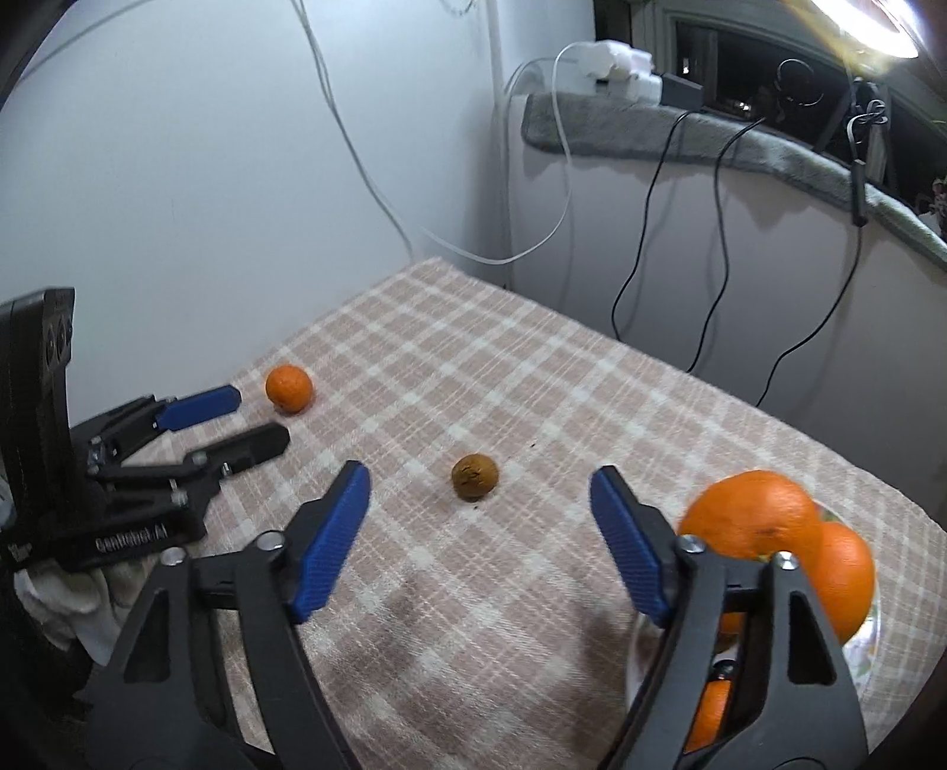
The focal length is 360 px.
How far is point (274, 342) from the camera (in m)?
0.34
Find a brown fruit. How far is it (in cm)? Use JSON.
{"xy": [475, 477], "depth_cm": 19.8}
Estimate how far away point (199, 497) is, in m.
0.10
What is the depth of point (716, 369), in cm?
41.9
